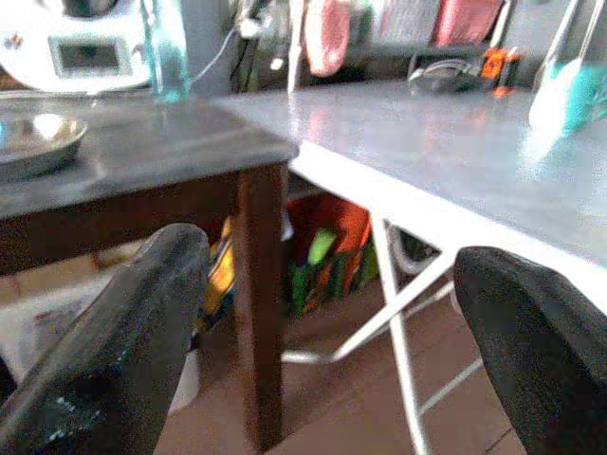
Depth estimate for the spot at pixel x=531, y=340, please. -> It's 71 mm away.
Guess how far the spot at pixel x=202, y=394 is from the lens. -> Looks like 986 mm.
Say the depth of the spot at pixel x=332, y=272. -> Looks like 1157 mm.
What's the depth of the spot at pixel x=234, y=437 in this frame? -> Somewhere near 890 mm.
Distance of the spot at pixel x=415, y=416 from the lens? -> I'd say 770 mm.
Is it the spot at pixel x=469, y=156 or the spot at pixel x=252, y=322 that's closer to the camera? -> The spot at pixel x=469, y=156 is nearer the lens.
